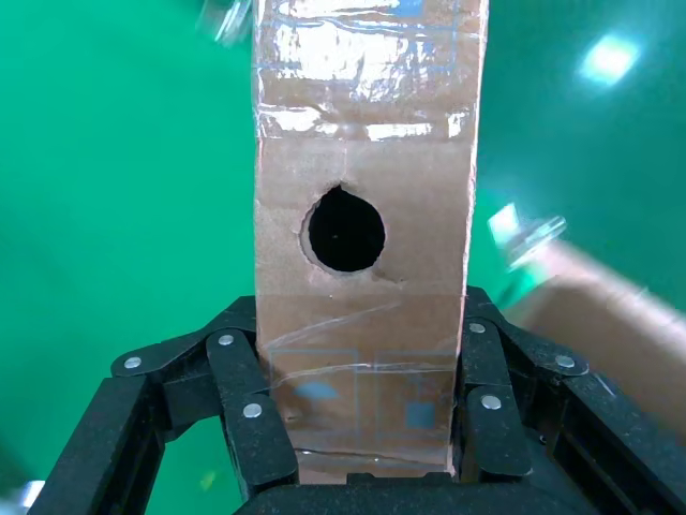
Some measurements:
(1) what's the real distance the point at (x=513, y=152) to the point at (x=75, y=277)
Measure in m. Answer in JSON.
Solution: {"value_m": 0.590}
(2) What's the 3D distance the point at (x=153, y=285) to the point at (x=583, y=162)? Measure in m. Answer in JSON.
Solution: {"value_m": 0.563}
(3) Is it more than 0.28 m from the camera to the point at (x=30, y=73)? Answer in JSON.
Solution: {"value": true}
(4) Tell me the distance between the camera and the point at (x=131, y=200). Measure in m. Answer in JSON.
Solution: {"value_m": 0.618}
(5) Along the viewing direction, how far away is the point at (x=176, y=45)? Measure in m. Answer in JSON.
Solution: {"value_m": 0.660}
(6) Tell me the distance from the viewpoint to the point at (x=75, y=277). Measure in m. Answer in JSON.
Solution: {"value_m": 0.608}
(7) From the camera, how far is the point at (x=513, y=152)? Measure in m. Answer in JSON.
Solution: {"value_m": 0.596}
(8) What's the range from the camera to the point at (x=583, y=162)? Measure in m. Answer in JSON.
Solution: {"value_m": 0.587}
